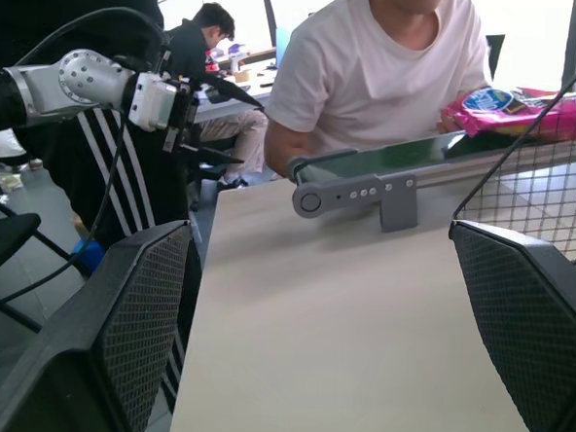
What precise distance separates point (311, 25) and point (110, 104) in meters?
0.456

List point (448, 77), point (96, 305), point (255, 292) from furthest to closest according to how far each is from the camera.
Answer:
1. point (448, 77)
2. point (255, 292)
3. point (96, 305)

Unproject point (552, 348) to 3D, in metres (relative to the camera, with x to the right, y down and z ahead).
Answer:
(0.045, 0.023, 0.065)

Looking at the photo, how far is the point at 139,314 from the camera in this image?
69 mm

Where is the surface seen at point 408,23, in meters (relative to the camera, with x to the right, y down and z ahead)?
(0.227, -0.363, 0.714)

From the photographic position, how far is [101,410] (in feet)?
0.201

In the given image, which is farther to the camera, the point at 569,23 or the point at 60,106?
the point at 569,23

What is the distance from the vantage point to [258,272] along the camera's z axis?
1.343 ft

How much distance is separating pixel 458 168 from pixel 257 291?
0.262 m

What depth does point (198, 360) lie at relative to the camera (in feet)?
1.030

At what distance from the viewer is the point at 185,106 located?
1.297ft

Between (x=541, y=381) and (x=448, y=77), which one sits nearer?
(x=541, y=381)

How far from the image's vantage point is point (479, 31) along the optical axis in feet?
2.539

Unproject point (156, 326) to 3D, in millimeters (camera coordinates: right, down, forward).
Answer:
(-26, 22, 76)

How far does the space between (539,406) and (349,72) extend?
2.394 ft

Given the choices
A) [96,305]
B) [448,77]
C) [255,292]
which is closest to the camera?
[96,305]

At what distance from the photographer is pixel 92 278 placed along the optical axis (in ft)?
0.226

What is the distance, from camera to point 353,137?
2.633 ft

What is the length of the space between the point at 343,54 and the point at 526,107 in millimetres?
360

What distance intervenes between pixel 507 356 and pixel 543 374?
1.1 centimetres

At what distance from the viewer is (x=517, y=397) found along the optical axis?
7.5 cm

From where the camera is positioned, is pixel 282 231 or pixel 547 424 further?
pixel 282 231

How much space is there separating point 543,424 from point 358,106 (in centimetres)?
74.8
